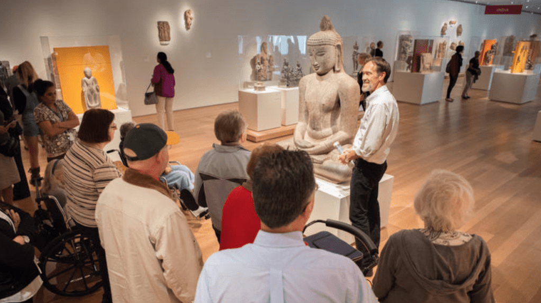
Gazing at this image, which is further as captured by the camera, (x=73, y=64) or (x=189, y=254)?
(x=73, y=64)

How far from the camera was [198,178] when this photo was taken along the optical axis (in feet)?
7.85

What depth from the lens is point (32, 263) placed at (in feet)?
6.50

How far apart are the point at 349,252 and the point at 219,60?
9.42 metres

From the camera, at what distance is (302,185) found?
1022mm

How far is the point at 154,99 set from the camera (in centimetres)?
713

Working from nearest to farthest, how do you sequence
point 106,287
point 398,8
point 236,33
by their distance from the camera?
point 106,287
point 236,33
point 398,8

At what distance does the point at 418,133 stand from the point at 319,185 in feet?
16.4

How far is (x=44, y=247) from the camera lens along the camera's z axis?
2.83m

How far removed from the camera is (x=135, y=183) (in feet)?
5.24

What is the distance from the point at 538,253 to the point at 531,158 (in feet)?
11.5

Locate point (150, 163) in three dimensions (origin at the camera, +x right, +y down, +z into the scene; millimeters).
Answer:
(-538, 54, 1648)

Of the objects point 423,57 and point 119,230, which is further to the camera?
point 423,57

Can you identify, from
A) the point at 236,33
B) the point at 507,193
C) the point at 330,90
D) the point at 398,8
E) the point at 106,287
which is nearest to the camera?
the point at 106,287

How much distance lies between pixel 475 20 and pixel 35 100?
21390mm

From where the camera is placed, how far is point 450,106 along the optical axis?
11.0 m

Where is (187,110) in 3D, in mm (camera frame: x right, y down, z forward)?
(-2302, -1140, 10167)

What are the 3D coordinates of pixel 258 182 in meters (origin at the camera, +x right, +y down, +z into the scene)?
(-0.04, 0.09, 1.04)

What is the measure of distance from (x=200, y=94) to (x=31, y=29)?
4234 mm

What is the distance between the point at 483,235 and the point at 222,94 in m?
8.43

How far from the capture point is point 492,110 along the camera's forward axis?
33.7 ft

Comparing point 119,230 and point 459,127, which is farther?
point 459,127

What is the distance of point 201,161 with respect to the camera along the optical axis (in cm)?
238
